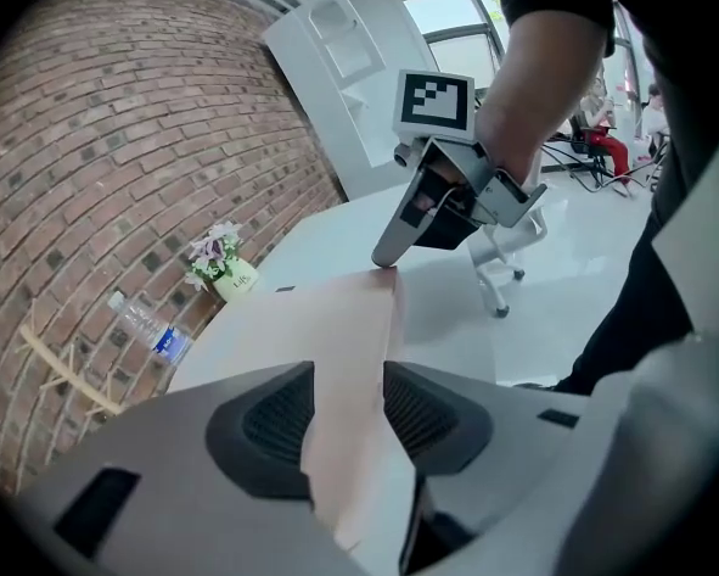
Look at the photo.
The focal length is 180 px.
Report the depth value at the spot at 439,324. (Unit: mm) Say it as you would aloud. One hundred ninety-six millimetres.
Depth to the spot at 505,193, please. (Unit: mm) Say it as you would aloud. One hundred twenty-eight millimetres.
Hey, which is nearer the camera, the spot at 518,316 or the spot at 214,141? The spot at 214,141.
